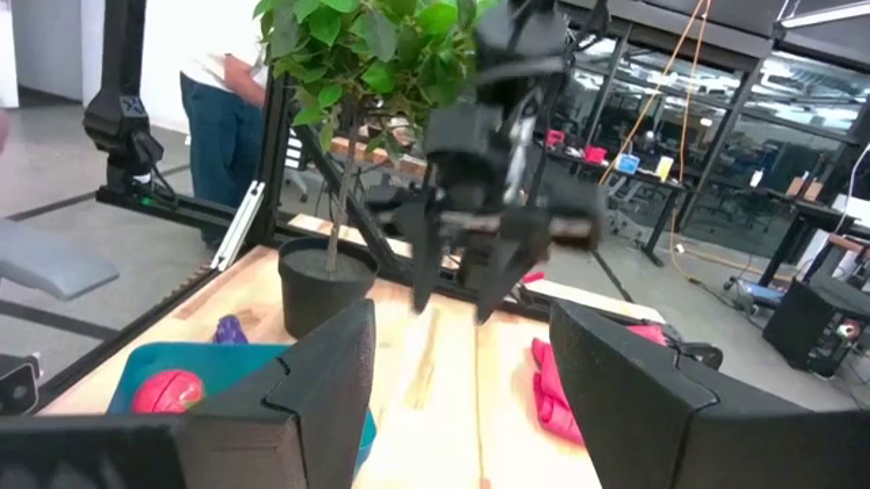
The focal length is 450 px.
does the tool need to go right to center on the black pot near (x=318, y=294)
nope
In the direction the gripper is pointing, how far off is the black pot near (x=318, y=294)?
0.339 m
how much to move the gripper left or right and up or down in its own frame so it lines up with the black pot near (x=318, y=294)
left: 0.134 m, down: 0.168 m
